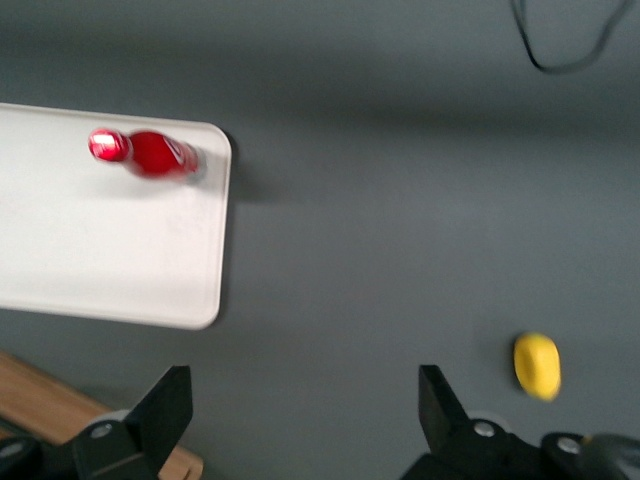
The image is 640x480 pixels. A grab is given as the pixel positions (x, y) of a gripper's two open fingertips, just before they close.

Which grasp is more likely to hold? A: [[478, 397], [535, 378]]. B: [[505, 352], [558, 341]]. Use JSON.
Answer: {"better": "B", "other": "finger_hits_object"}

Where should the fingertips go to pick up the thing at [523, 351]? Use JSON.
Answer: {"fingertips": [[503, 362], [561, 367]]}

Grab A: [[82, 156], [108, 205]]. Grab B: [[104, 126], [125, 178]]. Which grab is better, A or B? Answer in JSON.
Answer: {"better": "B", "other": "misses"}

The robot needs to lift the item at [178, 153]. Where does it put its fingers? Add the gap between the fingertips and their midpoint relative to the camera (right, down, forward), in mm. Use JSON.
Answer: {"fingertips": [[129, 178], [140, 128]], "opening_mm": 49, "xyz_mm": [-178, -82, 361]}

